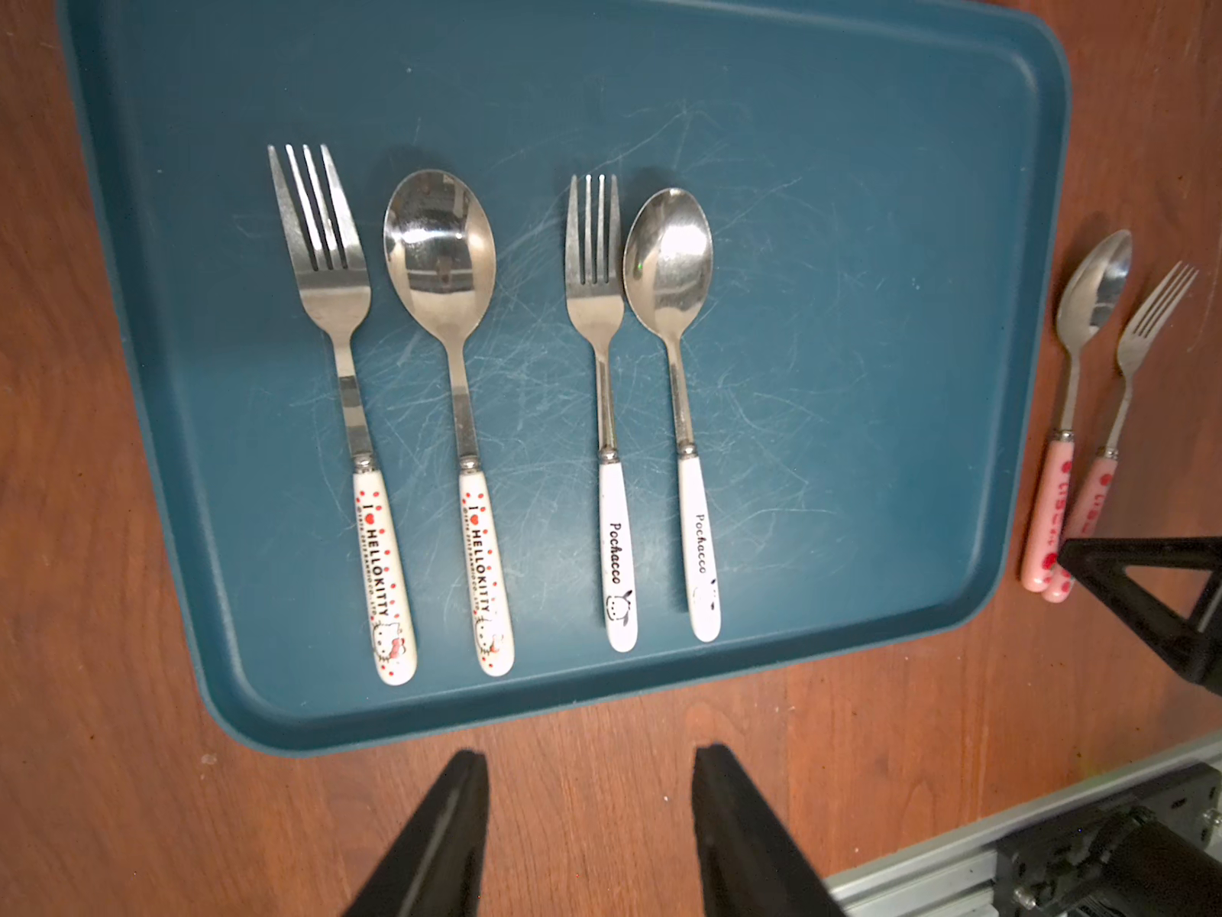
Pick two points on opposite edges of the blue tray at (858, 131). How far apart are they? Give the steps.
True size ≈ 38.4 cm
Edge pixels: (131, 377), (1031, 377)
Size in the image = 1031 - 131 = 900 px
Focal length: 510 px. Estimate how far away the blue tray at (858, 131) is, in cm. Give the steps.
Distance = focal length × true size / size in the image = 510 × 38.4 / 900 = 21.8 cm
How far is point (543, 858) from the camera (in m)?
0.256
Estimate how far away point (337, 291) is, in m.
0.178
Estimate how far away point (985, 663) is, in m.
0.311
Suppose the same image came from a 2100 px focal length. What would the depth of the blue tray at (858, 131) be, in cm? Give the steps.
Distance = focal length × true size / size in the image = 2100 × 38.4 / 900 = 89.6 cm
